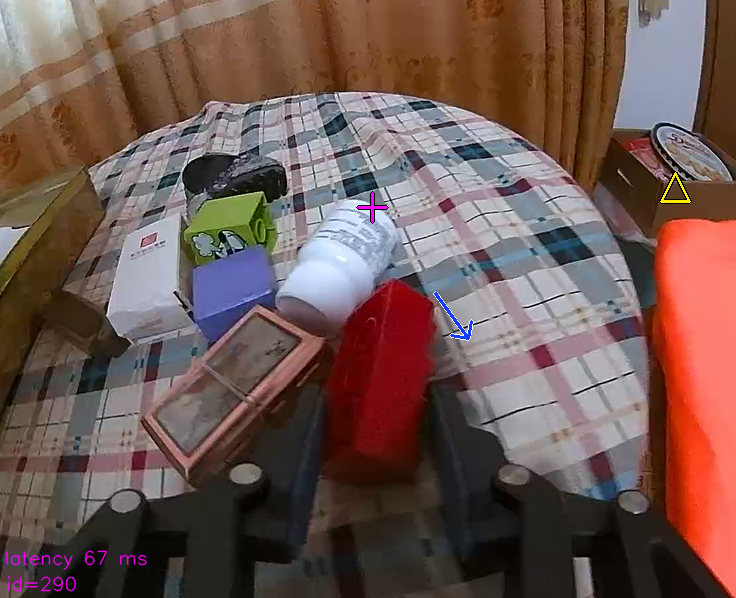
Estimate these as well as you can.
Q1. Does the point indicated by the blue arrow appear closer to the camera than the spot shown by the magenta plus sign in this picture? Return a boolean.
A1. true

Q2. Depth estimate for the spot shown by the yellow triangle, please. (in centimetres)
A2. 61.6

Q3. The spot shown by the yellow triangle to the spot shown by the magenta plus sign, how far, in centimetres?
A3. 77.3

